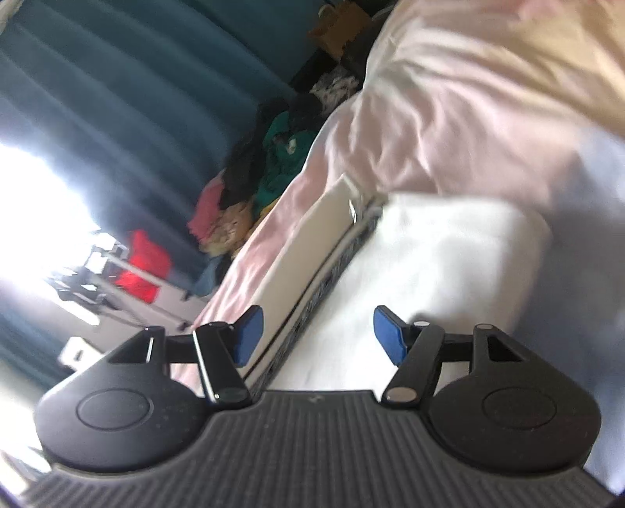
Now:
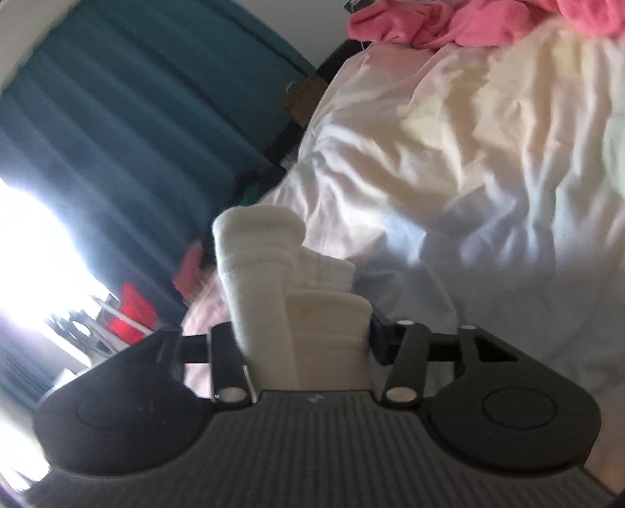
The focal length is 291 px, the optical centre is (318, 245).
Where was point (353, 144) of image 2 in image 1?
[469, 50]
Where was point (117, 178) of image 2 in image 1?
[124, 117]
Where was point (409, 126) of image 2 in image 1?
[543, 42]
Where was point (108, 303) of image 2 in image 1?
[113, 254]
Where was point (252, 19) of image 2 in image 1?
out of view
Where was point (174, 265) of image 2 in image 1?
[190, 208]
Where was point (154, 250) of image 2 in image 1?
[167, 192]
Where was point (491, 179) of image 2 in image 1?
out of view
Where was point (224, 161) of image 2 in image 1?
[244, 93]
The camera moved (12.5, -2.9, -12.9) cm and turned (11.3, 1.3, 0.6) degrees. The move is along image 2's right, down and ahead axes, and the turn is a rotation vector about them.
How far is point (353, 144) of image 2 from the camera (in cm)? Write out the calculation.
In image 1: (469, 50)
Lens distortion: too large to triangulate
Depth by eye ≈ 44.1 cm
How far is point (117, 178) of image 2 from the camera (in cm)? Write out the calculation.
In image 1: (124, 117)
Lens distortion: too large to triangulate
Depth by eye ≈ 132.8 cm
